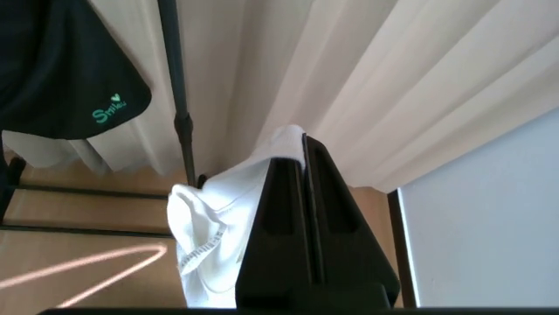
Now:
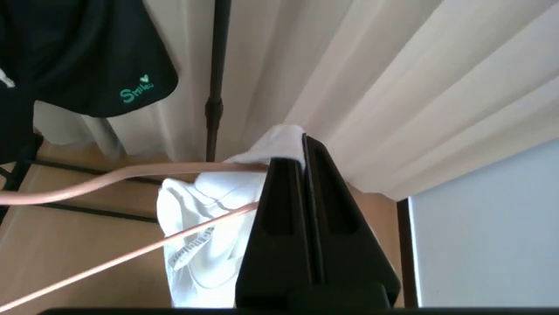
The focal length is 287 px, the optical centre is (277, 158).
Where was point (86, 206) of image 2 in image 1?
[74, 226]
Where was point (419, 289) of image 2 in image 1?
[415, 282]
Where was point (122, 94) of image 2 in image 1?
[95, 114]
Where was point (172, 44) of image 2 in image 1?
[141, 60]
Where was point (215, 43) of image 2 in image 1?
[169, 63]
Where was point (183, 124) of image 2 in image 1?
[165, 137]
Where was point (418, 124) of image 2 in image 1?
[396, 119]
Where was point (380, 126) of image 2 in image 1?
[359, 123]
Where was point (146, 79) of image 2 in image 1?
[117, 98]
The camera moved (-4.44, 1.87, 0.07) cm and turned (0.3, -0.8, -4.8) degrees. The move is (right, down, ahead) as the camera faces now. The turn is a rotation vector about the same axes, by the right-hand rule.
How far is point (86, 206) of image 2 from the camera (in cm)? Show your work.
In image 1: (74, 226)
Lens distortion: small
Corrected for the turn = (74, 226) rotated by (-0.3, 0.8, 4.8) degrees = (75, 210)
Parallax in x = 75 - 86 = -11 px
Pixels from centre = 75 - 277 = -202 px
Depth = (focal length × move right - pixels from centre × move ahead) / parallax = (287 × (-4.44) - (-202) × 0.07) / (-11) = (-1274.28 - (-14.14)) / (-11) = -1260.14 / (-11) = 114.6 cm
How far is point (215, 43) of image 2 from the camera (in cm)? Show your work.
In image 1: (169, 63)
Lens distortion: small
Corrected for the turn = (169, 63) rotated by (-0.3, 0.8, 4.8) degrees = (182, 57)
Parallax in x = 182 - 215 = -33 px
Pixels from centre = 182 - 277 = -95 px
Depth = (focal length × move right - pixels from centre × move ahead) / parallax = (287 × (-4.44) - (-95) × 0.07) / (-33) = (-1274.28 - (-6.65)) / (-33) = -1267.63 / (-33) = 38.4 cm
